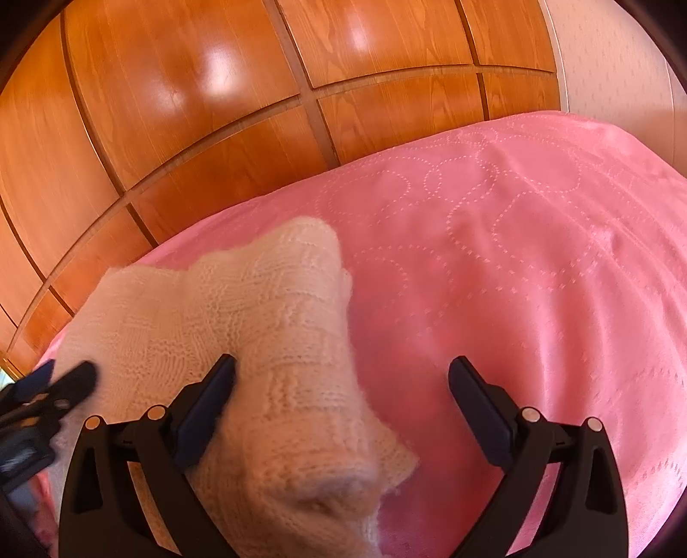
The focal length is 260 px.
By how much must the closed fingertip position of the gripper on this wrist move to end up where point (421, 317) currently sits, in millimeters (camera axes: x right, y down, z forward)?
(43, -18, 11)

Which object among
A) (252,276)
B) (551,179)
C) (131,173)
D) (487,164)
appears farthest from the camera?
(131,173)

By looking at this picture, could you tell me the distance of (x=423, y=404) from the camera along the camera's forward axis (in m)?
0.104

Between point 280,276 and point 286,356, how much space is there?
4.3cm

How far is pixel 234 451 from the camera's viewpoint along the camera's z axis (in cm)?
7.4

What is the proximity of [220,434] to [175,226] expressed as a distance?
1.519 ft

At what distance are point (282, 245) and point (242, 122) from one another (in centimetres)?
36.2

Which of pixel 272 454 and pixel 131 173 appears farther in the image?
pixel 131 173

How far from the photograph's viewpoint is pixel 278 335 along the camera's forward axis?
0.320 ft

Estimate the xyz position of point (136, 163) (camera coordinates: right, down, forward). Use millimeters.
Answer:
(-367, -217, 327)

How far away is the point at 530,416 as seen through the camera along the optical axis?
0.060 m

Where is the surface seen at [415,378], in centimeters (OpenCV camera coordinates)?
(3.5, 4.4, 11.5)

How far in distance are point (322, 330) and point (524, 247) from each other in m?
0.154

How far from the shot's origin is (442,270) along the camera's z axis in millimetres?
164

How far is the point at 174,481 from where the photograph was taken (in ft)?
0.131

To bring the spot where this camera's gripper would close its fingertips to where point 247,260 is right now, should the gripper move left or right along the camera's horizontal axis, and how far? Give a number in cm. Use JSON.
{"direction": "left", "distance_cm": 5.3}

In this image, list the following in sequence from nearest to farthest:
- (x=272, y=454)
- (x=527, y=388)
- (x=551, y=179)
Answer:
(x=272, y=454)
(x=527, y=388)
(x=551, y=179)

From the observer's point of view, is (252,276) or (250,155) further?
(250,155)

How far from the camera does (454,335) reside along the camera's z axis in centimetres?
12.5

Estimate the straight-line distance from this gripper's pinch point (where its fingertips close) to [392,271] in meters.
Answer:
0.075

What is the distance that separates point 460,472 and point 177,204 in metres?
0.520

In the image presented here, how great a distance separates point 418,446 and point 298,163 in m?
0.452

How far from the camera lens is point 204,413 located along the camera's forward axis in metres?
0.076

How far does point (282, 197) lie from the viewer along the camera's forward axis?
36.2cm

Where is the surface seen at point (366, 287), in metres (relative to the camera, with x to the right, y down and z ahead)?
(0.016, 0.002, 0.173)

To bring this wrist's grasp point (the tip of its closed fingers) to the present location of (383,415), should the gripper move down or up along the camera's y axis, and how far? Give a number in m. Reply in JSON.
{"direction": "down", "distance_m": 0.022}
